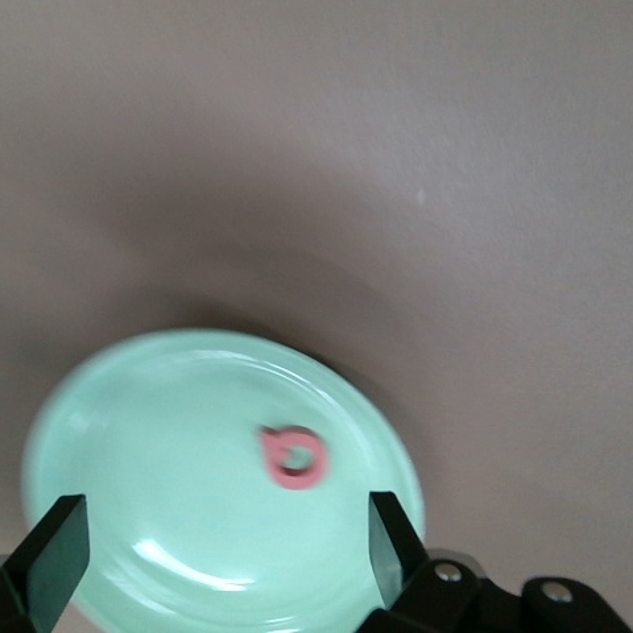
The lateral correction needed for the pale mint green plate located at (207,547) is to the left.
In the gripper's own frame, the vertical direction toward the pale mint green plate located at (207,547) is down.
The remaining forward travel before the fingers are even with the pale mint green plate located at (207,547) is 11.0 centimetres.
